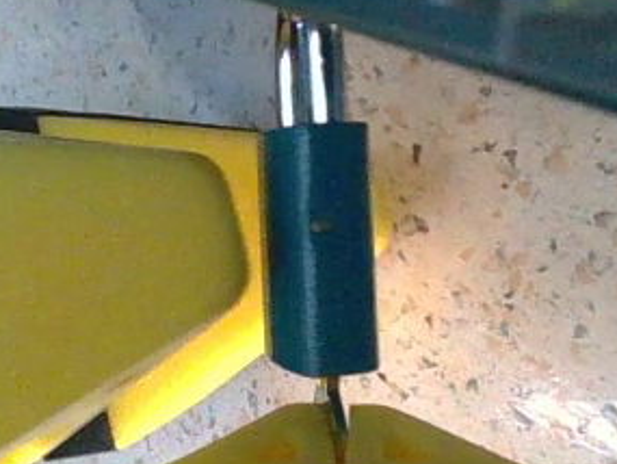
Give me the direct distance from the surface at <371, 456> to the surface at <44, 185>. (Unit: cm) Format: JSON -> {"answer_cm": 3.8}
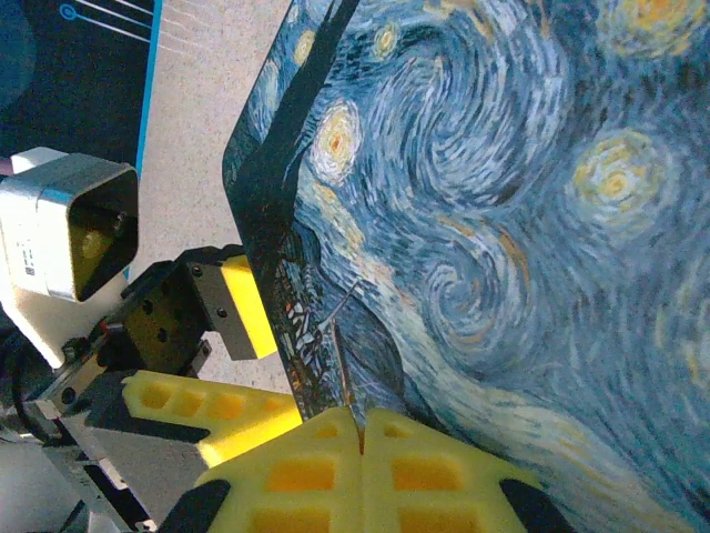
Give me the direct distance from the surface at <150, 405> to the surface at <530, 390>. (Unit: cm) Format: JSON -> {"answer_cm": 11.9}
